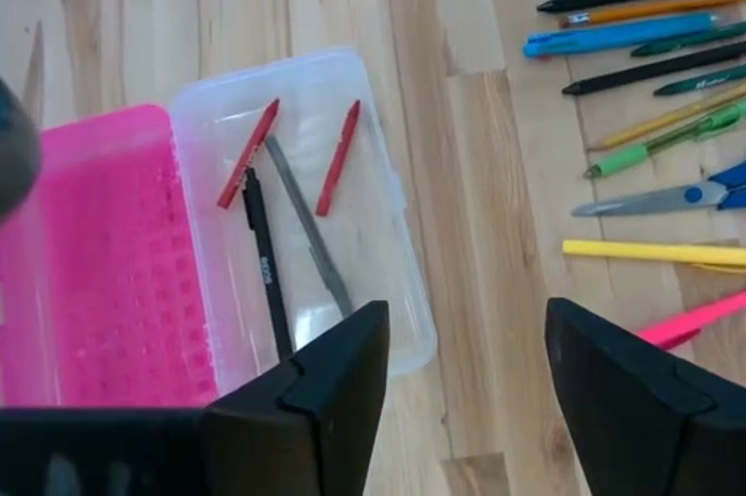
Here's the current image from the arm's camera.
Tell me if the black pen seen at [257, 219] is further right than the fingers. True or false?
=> false
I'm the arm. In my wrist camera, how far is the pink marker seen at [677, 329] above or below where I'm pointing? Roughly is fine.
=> 99 millimetres down
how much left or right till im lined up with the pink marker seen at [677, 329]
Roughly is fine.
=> 148 millimetres to the right
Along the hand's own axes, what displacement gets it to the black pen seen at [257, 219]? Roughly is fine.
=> 127 millimetres to the left; 41 millimetres down; 211 millimetres forward
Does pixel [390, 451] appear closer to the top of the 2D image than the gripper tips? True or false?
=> false
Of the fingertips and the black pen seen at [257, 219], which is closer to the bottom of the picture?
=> the fingertips
